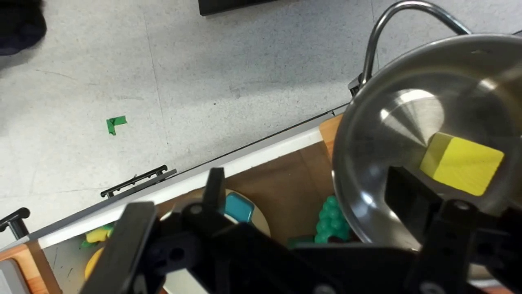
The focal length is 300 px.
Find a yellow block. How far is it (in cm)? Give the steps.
Location: (465, 163)
Edge pixels: (452, 187), (469, 140)
Size in the image = √((469 - 452)² + (187 - 140)²) = 50 px
Physical size ≈ 3.4 cm
Distance from the camera = focal length × physical size / size in the image = 300 × 3.4 / 50 = 20.4 cm
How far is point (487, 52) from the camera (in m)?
0.158
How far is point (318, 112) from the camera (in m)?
0.820
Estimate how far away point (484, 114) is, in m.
0.191
